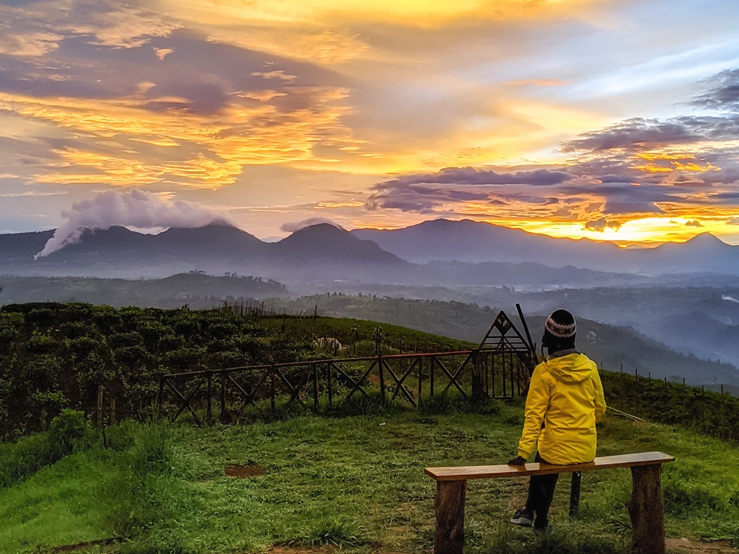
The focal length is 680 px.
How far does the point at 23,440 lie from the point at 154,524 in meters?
8.57

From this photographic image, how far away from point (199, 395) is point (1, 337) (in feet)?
48.1

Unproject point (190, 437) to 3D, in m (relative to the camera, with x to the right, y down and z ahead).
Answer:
(-4.30, 3.88, 16.66)

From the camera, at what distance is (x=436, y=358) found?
20.2 m

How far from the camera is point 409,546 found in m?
8.20

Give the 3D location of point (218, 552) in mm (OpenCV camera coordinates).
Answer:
(-1810, 3326, 8372)

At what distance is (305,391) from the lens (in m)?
22.8

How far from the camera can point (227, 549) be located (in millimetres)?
8471

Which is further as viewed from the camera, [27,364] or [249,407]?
[27,364]

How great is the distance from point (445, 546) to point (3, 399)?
26100mm

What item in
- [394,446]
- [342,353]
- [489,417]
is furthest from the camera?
[342,353]

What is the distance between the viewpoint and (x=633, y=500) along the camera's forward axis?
7719mm

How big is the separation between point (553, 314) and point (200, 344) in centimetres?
3356

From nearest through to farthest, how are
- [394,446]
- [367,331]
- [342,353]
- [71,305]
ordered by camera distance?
[394,446], [342,353], [71,305], [367,331]

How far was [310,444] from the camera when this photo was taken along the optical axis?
49.9 ft

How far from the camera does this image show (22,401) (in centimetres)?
2843

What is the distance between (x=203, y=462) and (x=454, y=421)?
6.71 m

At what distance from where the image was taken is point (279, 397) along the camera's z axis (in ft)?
70.2

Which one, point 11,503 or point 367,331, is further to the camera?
point 367,331

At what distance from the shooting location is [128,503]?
10.2 meters

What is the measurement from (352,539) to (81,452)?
8.09 m

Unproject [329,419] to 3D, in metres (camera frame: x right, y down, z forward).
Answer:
(-1.02, 3.73, 17.79)
